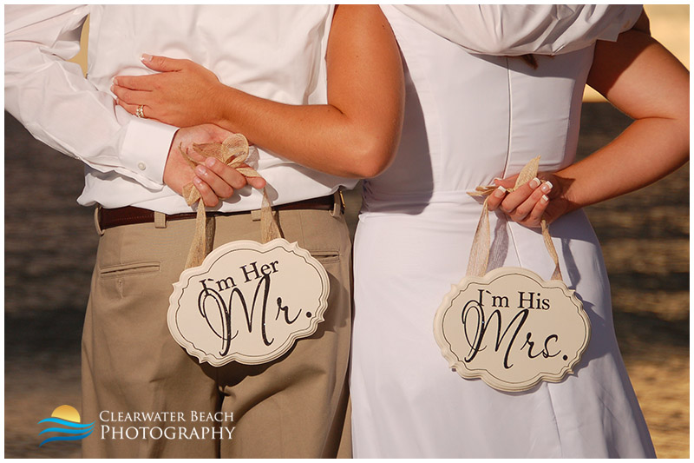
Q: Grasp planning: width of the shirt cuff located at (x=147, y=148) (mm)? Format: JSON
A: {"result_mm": 67}
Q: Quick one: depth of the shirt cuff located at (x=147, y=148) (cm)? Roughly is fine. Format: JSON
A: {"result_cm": 179}
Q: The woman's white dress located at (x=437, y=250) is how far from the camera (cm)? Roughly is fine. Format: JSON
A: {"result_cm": 181}
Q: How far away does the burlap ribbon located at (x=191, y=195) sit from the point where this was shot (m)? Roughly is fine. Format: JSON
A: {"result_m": 1.77}
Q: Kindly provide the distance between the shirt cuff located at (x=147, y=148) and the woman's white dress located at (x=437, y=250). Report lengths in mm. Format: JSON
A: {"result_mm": 448}
